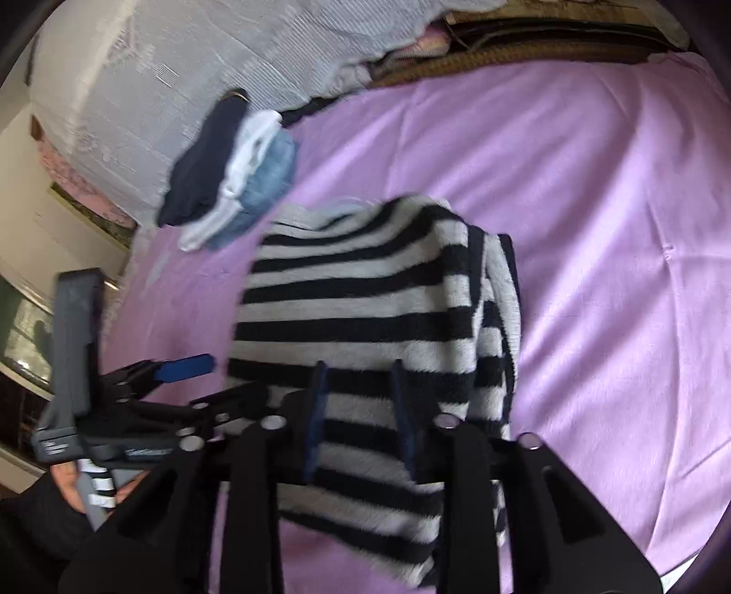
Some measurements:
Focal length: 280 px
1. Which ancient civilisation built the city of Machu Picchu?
The Inca
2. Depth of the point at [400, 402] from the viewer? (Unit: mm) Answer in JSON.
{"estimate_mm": 95}
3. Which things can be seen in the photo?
Striped garment, folded clothes, purple sheet, grippers, part of a hand
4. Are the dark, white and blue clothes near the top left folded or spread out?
They are folded.
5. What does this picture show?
A gripper is held over a striped garment on a purple sheet, with another gripper at the left and more folded fabric in the background.
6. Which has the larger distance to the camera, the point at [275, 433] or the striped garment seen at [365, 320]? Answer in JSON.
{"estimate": "striped garment seen at [365, 320]"}
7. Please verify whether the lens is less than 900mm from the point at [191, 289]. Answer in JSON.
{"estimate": true}
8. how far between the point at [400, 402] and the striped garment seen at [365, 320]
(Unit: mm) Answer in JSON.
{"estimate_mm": 68}
